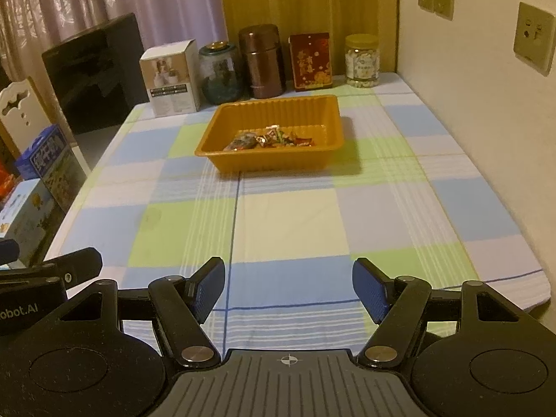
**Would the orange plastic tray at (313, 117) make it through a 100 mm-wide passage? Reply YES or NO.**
NO

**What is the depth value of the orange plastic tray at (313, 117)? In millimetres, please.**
693 mm from the camera.

